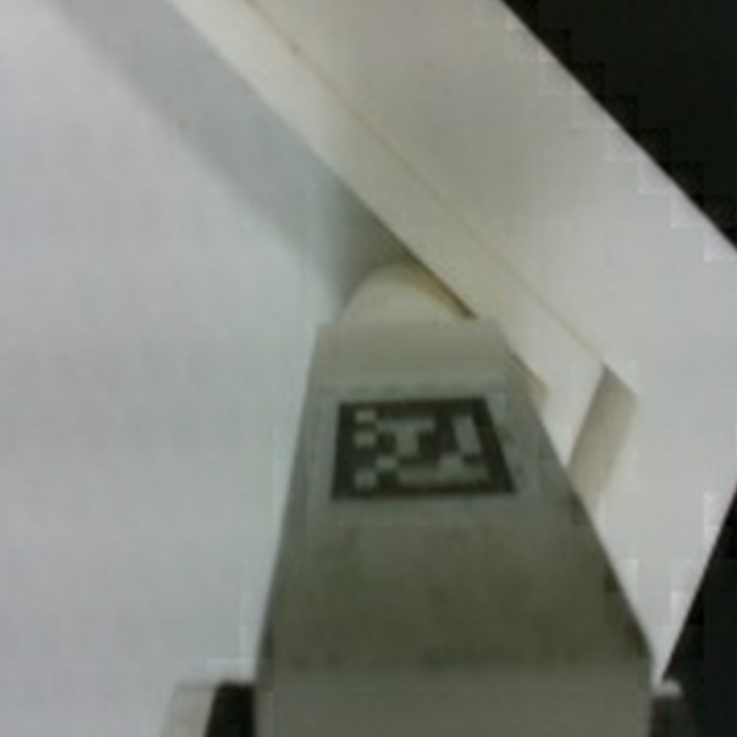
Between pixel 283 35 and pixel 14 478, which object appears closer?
pixel 283 35

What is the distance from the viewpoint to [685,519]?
0.119 m

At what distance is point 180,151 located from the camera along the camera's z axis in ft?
0.455

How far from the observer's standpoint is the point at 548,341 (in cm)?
11.6

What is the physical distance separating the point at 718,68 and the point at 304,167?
8.5cm

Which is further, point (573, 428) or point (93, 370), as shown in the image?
point (93, 370)

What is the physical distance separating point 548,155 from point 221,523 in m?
0.084

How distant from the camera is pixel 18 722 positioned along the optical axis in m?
0.158

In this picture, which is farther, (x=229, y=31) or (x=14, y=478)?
(x=14, y=478)

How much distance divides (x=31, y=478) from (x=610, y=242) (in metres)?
0.127

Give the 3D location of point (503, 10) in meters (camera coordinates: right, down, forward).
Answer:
(0.022, -0.033, 0.108)

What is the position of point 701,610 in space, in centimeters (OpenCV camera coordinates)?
(7.5, 3.1, 14.6)

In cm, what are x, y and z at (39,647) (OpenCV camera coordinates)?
(-7.7, 3.7, 15.5)

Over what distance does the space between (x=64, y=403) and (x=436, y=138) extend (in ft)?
0.299

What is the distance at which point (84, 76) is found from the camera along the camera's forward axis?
0.453 feet

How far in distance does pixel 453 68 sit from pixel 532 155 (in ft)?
0.052

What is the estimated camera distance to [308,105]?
0.113 meters

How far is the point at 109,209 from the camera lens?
0.464 ft

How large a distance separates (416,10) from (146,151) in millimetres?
63

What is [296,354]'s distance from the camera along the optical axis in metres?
0.143

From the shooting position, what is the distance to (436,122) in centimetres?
11.2
